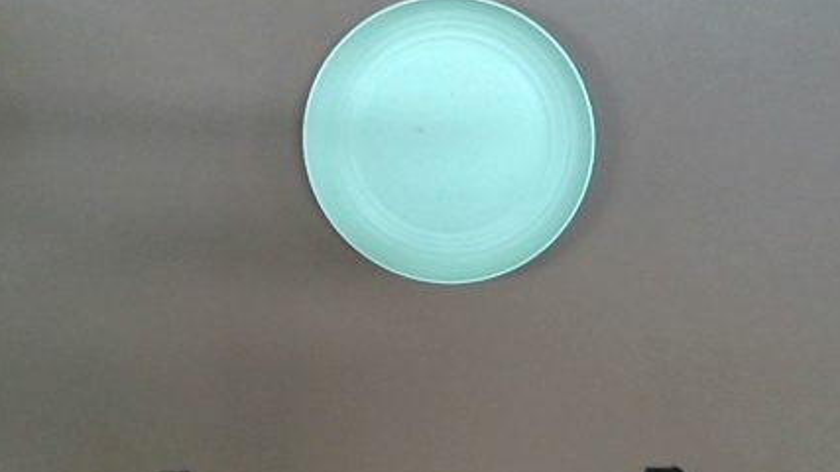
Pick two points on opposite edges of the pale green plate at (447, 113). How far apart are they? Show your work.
Actual span ~ 22.2 cm
Opposite edges: (303, 138), (593, 138)
Apparent span = 593 - 303 = 290 px
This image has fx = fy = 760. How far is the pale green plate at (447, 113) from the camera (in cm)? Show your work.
Depth = focal length * actual span / apparent span = 760 * 22.2 / 290 = 58.2 cm
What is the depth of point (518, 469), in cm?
67.2
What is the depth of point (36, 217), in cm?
64.0
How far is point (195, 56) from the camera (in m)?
0.600
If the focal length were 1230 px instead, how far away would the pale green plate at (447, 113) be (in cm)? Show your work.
Depth = focal length * actual span / apparent span = 1230 * 22.2 / 290 = 94.2 cm
